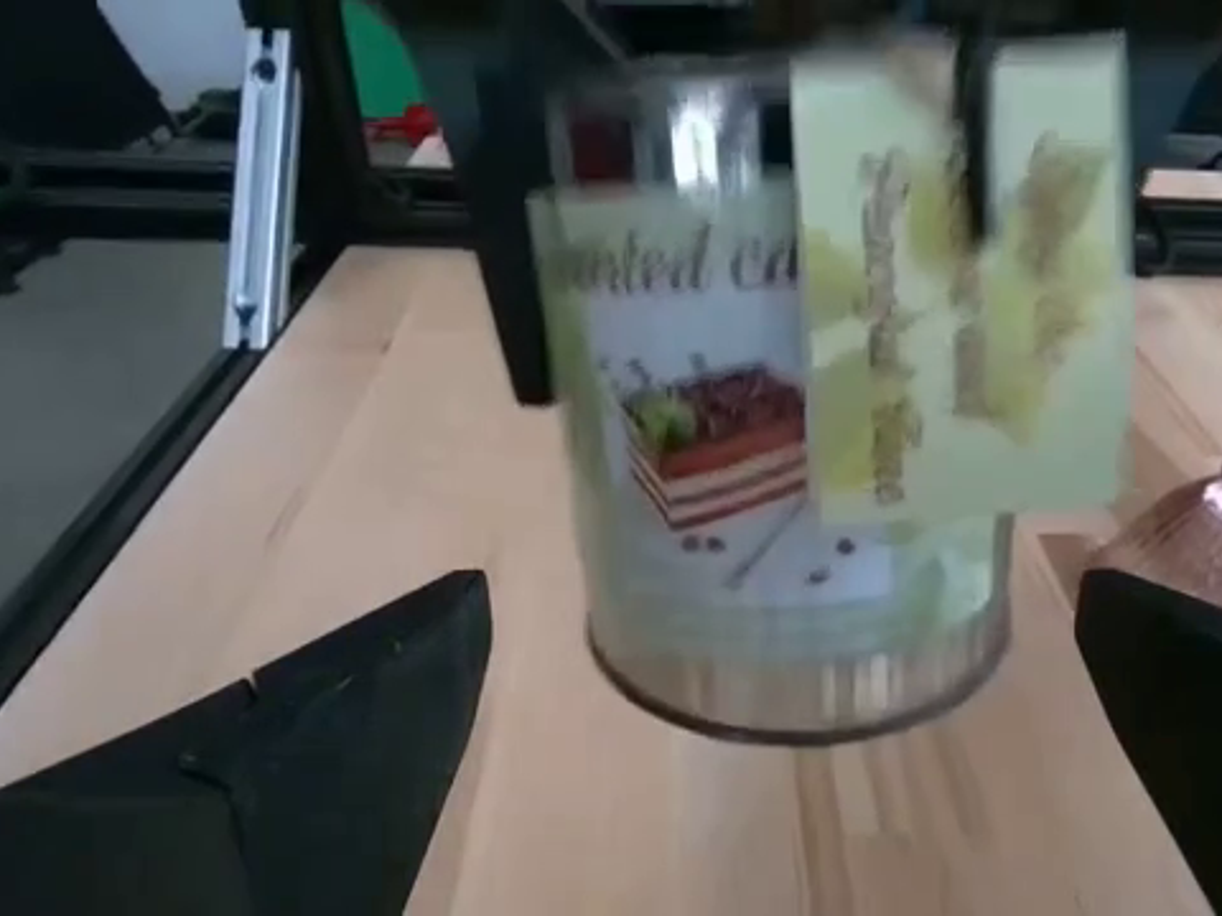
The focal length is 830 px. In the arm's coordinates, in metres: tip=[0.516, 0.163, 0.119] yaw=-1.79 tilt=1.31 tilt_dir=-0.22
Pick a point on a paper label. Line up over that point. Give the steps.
Paper label: at (966, 390)
Spot straight below the gripper: (805, 601)
Offset right in the picture ≈ 0.017 m
Offset up in the picture ≈ 0.005 m
Picture right, in the arm's axes = (cos(yaw), sin(yaw)) = (cos(-1.79), sin(-1.79)) = (-0.217, -0.976)
Picture up, in the arm's axes = (-sin(yaw), cos(yaw)) = (0.976, -0.217)
Move = offset right × picture right + offset up × picture up = 0.017 × (-0.217, -0.976) + 0.005 × (0.976, -0.217) = (0.001, -0.018) m
New position = tip + move = (0.516, 0.163) + (0.001, -0.018) = (0.517, 0.145) m
Length of the move = √(0.001² + (-0.018)²) = 0.018 m
Already lined up (within 0.02 m)? 0.018 < 0.02, so yes
